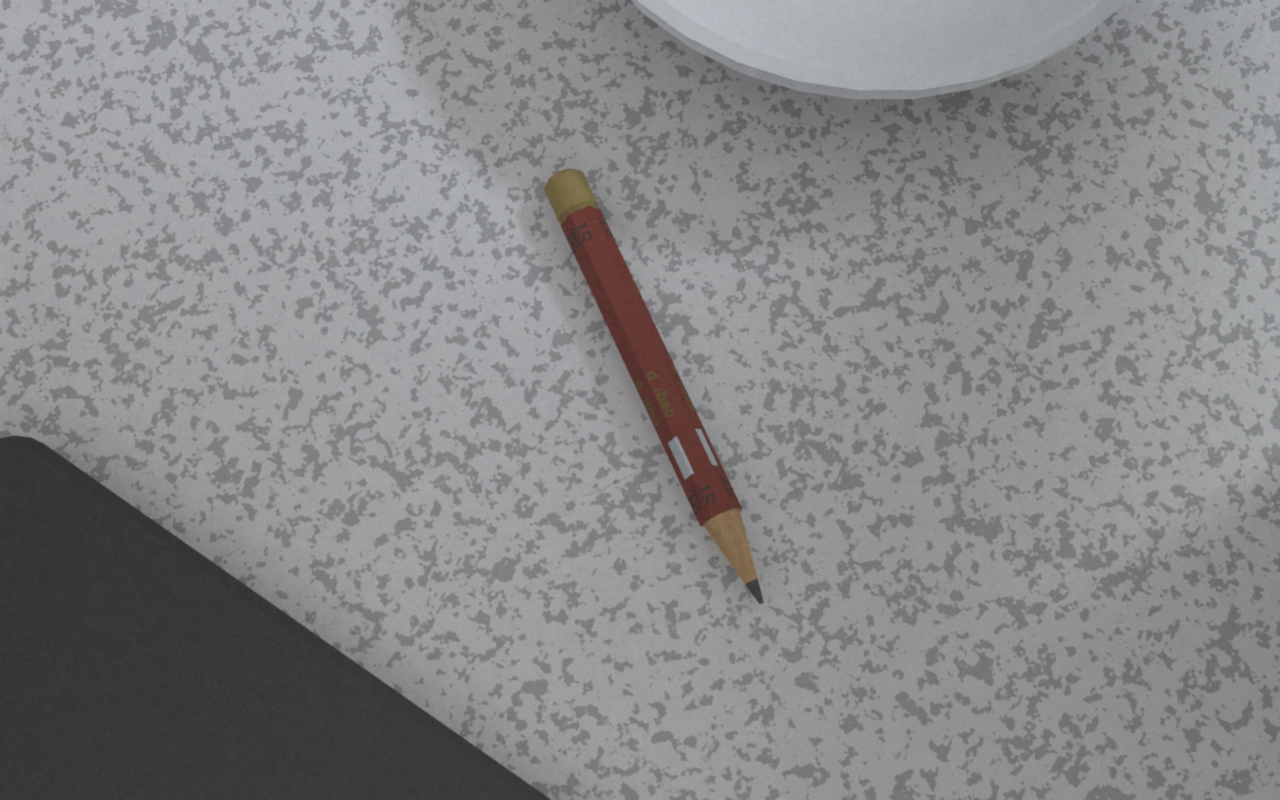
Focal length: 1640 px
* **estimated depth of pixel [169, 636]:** 0.266 m.
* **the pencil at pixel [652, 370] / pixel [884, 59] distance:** 0.073 m.
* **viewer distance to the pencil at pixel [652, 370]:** 0.284 m.
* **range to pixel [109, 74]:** 0.310 m.
